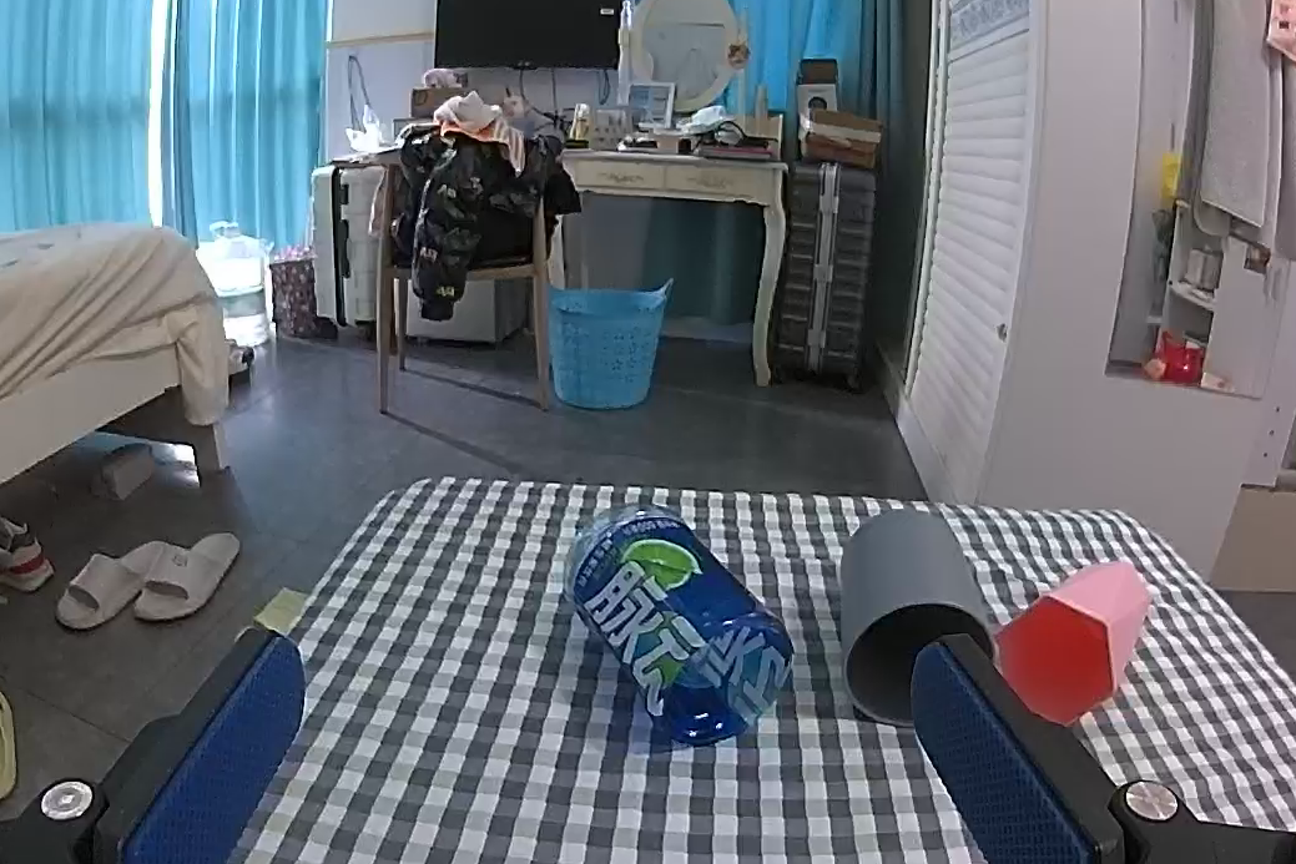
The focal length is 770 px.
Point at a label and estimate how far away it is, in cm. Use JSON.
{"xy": [680, 625], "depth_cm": 29.5}
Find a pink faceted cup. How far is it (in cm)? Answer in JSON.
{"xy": [1069, 641], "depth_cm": 30.1}
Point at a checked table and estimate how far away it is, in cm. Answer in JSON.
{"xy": [634, 840], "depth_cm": 25.9}
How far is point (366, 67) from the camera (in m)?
2.809
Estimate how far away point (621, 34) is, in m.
2.492
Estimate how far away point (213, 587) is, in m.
1.211
